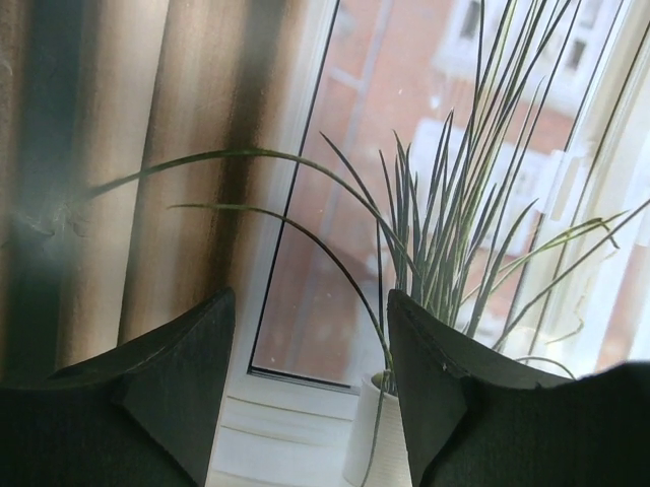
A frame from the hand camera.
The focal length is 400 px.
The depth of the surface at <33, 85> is 11.6 cm.
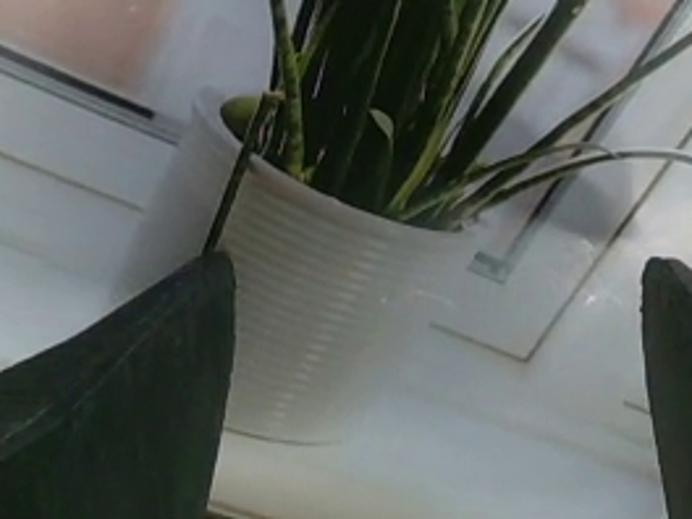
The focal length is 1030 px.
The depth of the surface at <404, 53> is 13.7 cm.
